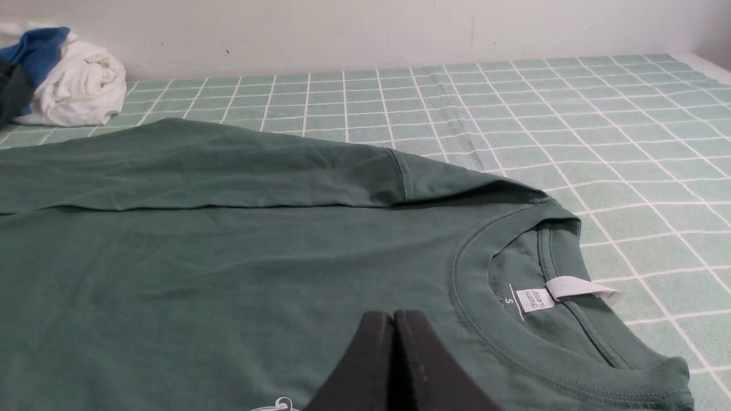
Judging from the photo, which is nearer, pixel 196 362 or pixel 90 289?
pixel 196 362

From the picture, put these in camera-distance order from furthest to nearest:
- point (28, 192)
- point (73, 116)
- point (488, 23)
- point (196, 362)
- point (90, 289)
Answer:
point (488, 23)
point (73, 116)
point (28, 192)
point (90, 289)
point (196, 362)

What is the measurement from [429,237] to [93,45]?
0.58 meters

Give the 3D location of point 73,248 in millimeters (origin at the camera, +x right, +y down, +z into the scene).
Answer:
(-231, 25, 398)

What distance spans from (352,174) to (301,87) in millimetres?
270

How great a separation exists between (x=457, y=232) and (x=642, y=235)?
0.14 metres

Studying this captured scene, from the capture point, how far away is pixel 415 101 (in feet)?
2.08

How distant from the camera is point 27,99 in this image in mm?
616

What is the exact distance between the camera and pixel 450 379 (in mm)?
85

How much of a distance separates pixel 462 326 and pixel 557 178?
209mm

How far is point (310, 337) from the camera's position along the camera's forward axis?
314 mm

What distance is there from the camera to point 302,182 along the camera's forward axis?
472mm

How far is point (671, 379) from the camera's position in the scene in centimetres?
26.4

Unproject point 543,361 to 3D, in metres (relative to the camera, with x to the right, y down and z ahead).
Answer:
(0.093, 0.082, 0.289)

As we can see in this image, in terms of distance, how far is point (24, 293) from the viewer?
0.35 metres

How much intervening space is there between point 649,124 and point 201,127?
1.549ft

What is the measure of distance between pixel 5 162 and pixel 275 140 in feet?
0.89

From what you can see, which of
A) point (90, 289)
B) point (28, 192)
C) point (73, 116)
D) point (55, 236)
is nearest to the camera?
point (90, 289)

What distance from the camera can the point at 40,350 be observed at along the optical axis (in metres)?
0.31

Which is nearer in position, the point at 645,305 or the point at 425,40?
the point at 645,305

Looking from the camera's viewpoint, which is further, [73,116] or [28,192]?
[73,116]

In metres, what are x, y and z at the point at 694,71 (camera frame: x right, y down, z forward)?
(0.427, -0.193, 0.697)

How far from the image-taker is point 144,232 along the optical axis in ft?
1.35
